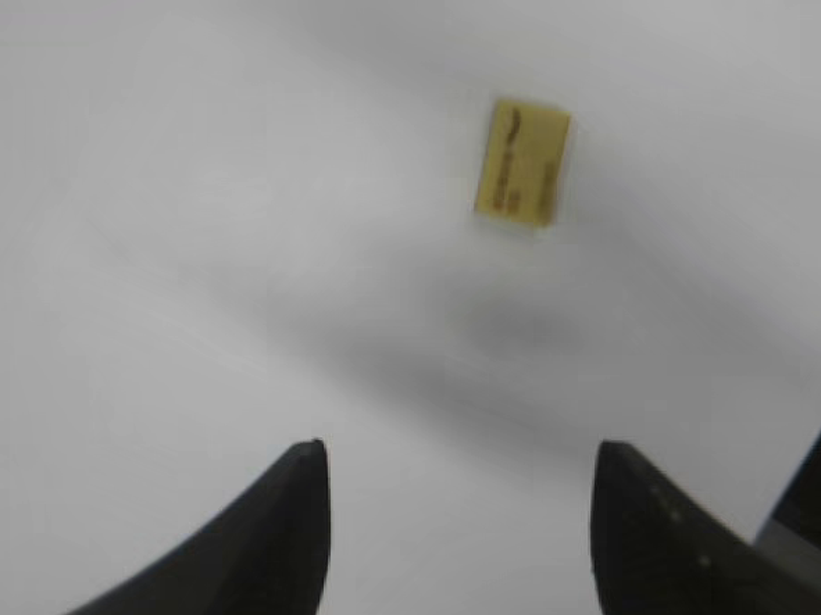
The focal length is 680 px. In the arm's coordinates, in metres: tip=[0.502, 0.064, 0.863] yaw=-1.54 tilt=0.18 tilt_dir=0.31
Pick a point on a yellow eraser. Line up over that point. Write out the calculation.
Yellow eraser: pixel (529, 132)
Where the gripper would land: (467, 360)
Gap right in the picture ≈ 0.016 m
Gap up in the picture ≈ 0.066 m
Picture right, in the arm's axes = (cos(yaw), sin(yaw)) = (cos(-1.54), sin(-1.54)) = (0.031, -1.000)
Picture up, in the arm's axes = (-sin(yaw), cos(yaw)) = (1.000, 0.031)
Move = gap right × picture right + gap up × picture up = 0.016 × (0.031, -1.000) + 0.066 × (1.000, 0.031) = (0.066, -0.014) m
New position = tip + move = (0.502, 0.064) + (0.066, -0.014) = (0.568, 0.050) m
Length of the move = √(0.066² + (-0.014)²) = 0.067 m
Lined up already (within 0.02 m)? 0.067 ≥ 0.02, so no
